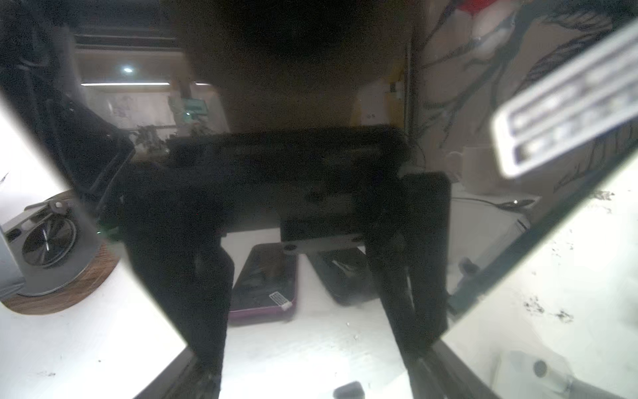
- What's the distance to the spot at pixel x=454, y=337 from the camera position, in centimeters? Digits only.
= 15.7
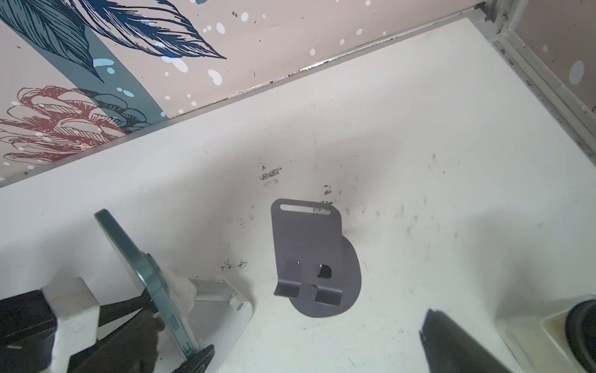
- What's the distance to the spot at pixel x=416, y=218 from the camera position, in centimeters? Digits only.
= 30.4
